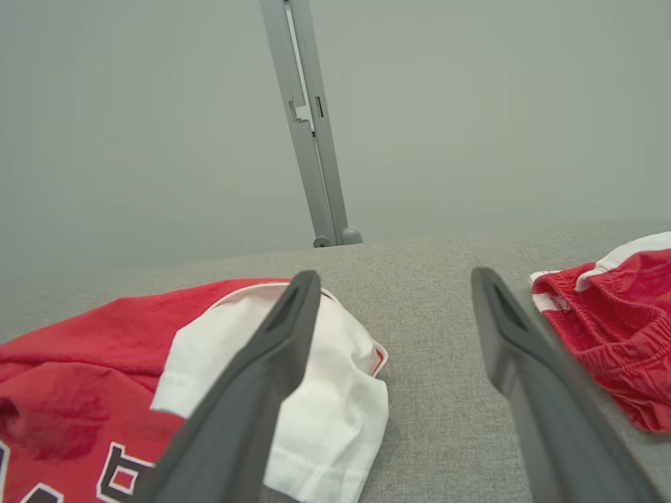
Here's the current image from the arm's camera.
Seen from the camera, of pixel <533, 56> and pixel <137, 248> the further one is pixel <137, 248>.
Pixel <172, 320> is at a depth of 0.262m.
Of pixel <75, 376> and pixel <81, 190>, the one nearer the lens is pixel <75, 376>.
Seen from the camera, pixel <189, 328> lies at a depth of 0.213m.
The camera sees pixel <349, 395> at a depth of 0.204m.
